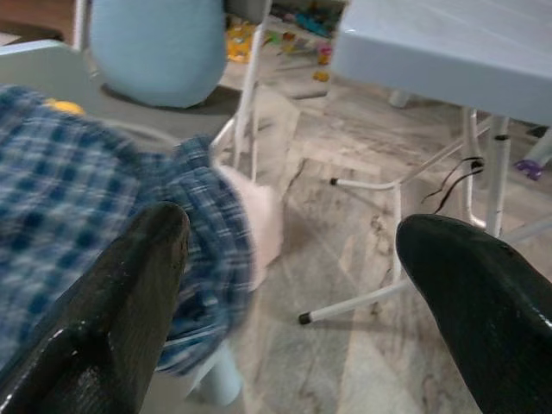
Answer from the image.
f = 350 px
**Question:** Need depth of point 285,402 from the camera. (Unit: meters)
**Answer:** 0.785

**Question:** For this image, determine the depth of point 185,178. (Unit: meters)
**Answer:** 0.275

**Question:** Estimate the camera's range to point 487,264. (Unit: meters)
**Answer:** 0.070

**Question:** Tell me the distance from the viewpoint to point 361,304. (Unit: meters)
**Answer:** 0.883

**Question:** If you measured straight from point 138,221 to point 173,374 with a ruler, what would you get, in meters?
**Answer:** 0.160

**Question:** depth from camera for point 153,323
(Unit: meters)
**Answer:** 0.076

